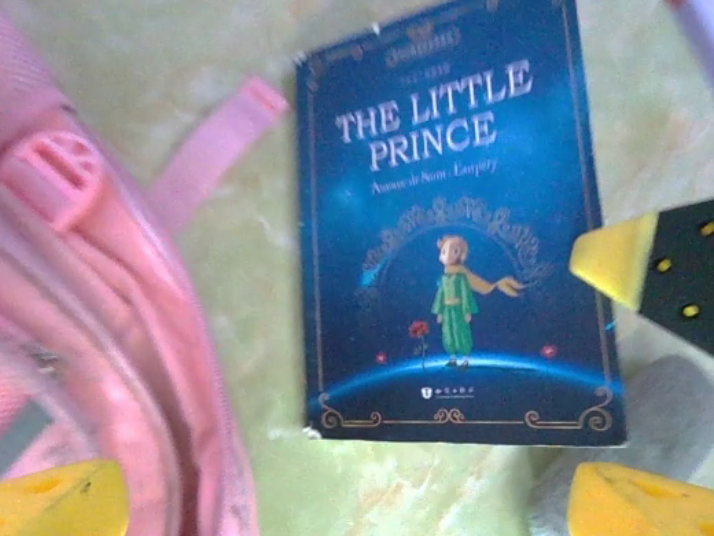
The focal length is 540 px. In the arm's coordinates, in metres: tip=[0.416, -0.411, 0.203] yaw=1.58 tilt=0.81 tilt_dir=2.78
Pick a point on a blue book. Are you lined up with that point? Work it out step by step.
Blue book: pixel (448, 183)
Where the gripper would land if lowered straight down: (234, 429)
Offset right in the image ≈ 0.089 m
Offset up in the image ≈ 0.111 m
Image right, in the arm's axes = (cos(yaw), sin(yaw)) = (cos(1.58), sin(1.58)) = (-0.009, 1.000)
Image up, in the arm's axes = (-sin(yaw), cos(yaw)) = (-1.000, -0.009)
Move = offset right × image right + offset up × image up = 0.089 × (-0.009, 1.000) + 0.111 × (-1.000, -0.009) = (-0.112, 0.088) m
Goal = tip + move = (0.416, -0.411) + (-0.112, 0.088) = (0.304, -0.323) m
Length of the move = √((-0.112)² + 0.088²) = 0.142 m
Lined up (within 0.02 m)? 0.142 ≥ 0.02, so no
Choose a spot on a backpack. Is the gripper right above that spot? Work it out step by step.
Backpack: pixel (58, 348)
Where the gripper would land if lowered straight down: (234, 429)
Offset right in the image ≈ -0.066 m
Offset up in the image ≈ 0.028 m
Image right, in the arm's axes = (cos(yaw), sin(yaw)) = (cos(1.58), sin(1.58)) = (-0.009, 1.000)
Image up, in the arm's axes = (-sin(yaw), cos(yaw)) = (-1.000, -0.009)
Move = offset right × image right + offset up × image up = -0.066 × (-0.009, 1.000) + 0.028 × (-1.000, -0.009) = (-0.027, -0.066) m
Goal = tip + move = (0.416, -0.411) + (-0.027, -0.066) = (0.389, -0.477) m
Length of the move = √((-0.027)² + (-0.066)²) = 0.071 m
Lined up (within 0.02 m)? 0.071 ≥ 0.02, so no
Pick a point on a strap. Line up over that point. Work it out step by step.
Strap: pixel (235, 127)
Where the gripper would land if lowered straight down: (234, 429)
Offset right in the image ≈ -0.002 m
Offset up in the image ≈ 0.157 m
Image right, in the arm's axes = (cos(yaw), sin(yaw)) = (cos(1.58), sin(1.58)) = (-0.009, 1.000)
Image up, in the arm's axes = (-sin(yaw), cos(yaw)) = (-1.000, -0.009)
Move = offset right × image right + offset up × image up = -0.002 × (-0.009, 1.000) + 0.157 × (-1.000, -0.009) = (-0.157, -0.003) m
Goal = tip + move = (0.416, -0.411) + (-0.157, -0.003) = (0.259, -0.414) m
Length of the move = √((-0.157)² + (-0.003)²) = 0.157 m
Lined up before moving (within 0.02 m)? 0.157 ≥ 0.02, so no
